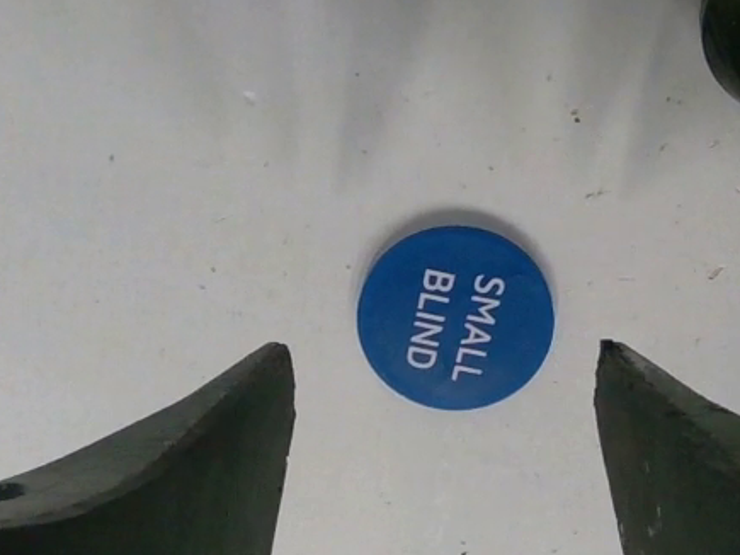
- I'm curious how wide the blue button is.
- 0.049 meters
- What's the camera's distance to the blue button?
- 0.182 meters
